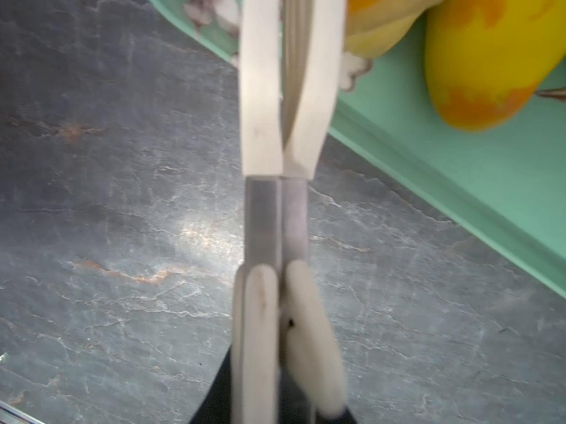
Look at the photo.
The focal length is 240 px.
| the spot at (x=93, y=230) camera distance (centimeters) | 17.9 |
| the spot at (x=426, y=102) vs the spot at (x=375, y=409) nearer | spot at (x=426, y=102) |
| the spot at (x=541, y=99) distance from lens (centimeters) | 11.9 |
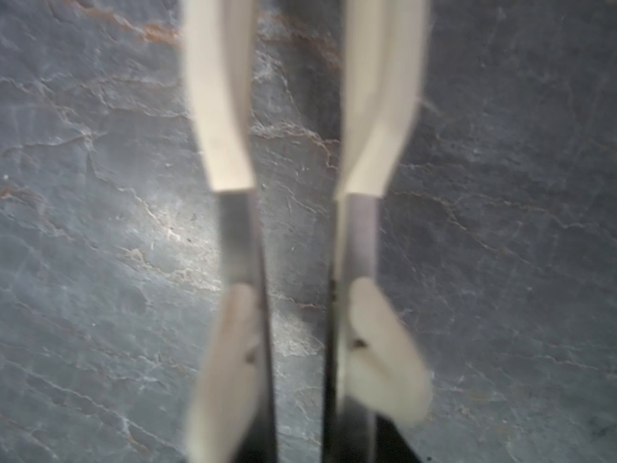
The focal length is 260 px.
| the spot at (x=89, y=78) camera distance (centimeters) | 10.7 |
| the spot at (x=147, y=85) vs the spot at (x=307, y=422) nearer | spot at (x=147, y=85) |
| the spot at (x=98, y=347) distance from lens (centimeters) | 13.5 |
